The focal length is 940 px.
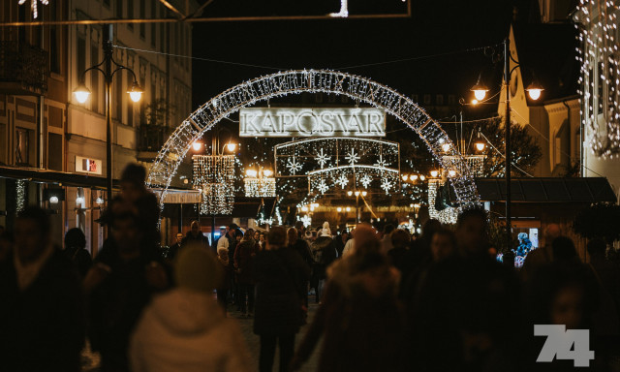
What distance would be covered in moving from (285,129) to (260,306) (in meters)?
16.6

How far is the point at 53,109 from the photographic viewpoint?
1152 inches

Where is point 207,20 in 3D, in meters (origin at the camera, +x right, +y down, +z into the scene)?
(-1.21, -1.95, 11.11)

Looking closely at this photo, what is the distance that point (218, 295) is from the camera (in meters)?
19.0

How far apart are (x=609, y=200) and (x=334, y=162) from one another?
30177 millimetres

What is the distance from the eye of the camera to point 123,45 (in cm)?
3784

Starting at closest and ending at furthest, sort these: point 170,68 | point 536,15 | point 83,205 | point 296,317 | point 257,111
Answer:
point 296,317 < point 257,111 < point 83,205 < point 170,68 < point 536,15

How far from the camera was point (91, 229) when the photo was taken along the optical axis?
33312 mm

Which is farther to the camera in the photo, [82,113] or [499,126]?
[499,126]

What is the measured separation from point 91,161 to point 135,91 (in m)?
11.7

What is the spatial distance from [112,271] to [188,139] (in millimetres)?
19667

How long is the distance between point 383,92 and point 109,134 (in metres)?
7.71

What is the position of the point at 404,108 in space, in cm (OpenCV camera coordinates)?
(256, -211, 2544)

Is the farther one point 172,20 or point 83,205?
point 83,205

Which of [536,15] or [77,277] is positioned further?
[536,15]

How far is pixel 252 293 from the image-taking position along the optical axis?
20.4 meters

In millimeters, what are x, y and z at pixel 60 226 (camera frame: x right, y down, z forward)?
(-7680, 1238, 28906)

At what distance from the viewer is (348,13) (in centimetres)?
1063

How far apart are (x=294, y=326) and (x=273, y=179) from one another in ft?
113

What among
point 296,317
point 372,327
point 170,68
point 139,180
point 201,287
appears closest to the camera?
point 201,287

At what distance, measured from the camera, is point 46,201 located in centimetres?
2697

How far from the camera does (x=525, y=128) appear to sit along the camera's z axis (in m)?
51.4

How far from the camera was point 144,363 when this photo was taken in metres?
5.06
